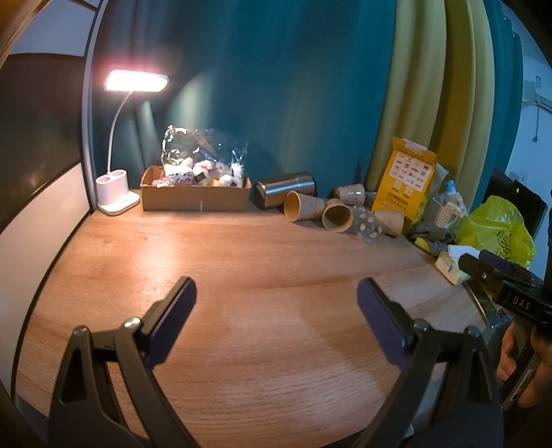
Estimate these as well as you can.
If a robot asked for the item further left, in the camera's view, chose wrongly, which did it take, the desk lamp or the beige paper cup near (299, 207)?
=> The beige paper cup
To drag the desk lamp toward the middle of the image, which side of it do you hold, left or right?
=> Right
